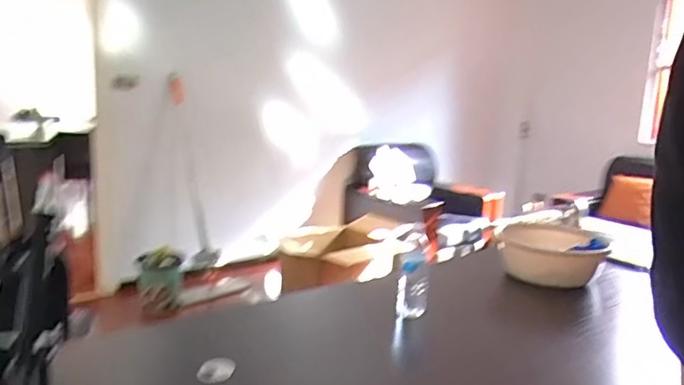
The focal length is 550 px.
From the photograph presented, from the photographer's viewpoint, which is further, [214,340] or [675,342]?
[214,340]

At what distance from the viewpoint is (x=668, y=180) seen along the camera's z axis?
12.10 inches

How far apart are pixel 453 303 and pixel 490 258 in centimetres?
22.5

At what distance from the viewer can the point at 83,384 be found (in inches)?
45.65

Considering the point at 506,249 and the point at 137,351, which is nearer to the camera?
the point at 137,351

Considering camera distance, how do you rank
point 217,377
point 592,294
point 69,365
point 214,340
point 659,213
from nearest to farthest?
1. point 659,213
2. point 217,377
3. point 69,365
4. point 214,340
5. point 592,294

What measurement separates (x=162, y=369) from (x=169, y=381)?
0.111 ft

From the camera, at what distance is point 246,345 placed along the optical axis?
1.39 m

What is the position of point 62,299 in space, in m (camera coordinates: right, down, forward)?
(-0.809, 0.309, 1.601)

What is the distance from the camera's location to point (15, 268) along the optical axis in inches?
24.39

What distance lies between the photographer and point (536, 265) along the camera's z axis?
1622 mm

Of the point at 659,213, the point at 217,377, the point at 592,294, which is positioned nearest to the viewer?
the point at 659,213

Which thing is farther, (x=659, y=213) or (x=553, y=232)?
(x=553, y=232)

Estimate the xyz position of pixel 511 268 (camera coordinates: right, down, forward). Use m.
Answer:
(0.518, 0.233, 1.686)

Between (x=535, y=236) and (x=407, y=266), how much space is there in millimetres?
623

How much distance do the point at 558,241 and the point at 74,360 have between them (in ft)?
4.53

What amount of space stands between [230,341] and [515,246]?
2.842 ft

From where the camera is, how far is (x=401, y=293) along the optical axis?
1297mm

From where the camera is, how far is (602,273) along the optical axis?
1593 mm

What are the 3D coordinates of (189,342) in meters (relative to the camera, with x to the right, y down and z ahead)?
(-0.366, 0.360, 1.324)

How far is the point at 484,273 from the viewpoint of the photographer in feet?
6.39

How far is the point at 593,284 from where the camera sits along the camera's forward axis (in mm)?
1583

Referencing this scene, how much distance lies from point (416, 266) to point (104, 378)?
0.73 m
